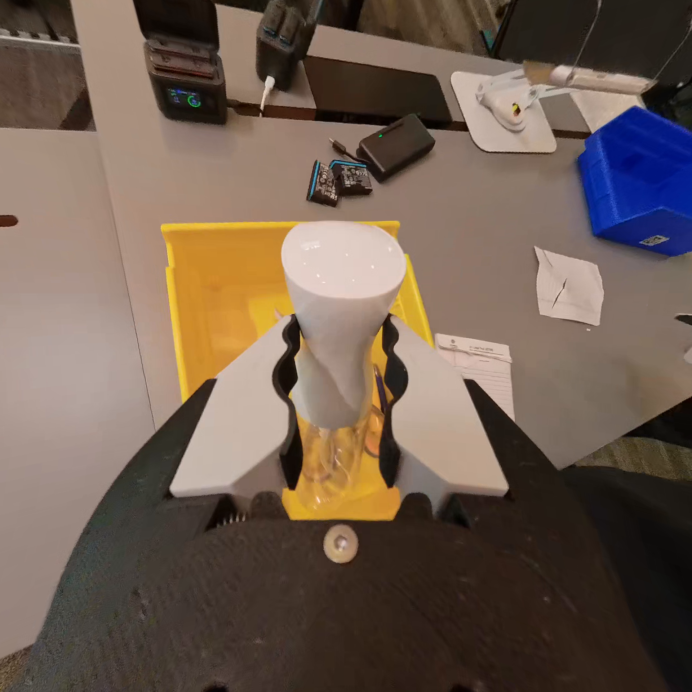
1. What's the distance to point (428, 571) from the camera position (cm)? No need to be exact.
About 5 cm
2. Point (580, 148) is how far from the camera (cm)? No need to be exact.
About 63 cm
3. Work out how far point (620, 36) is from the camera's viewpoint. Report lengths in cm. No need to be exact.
About 38 cm
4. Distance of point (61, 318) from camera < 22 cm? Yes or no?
No
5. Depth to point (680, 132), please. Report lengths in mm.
About 570 mm
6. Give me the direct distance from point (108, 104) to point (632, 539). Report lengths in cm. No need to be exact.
About 72 cm
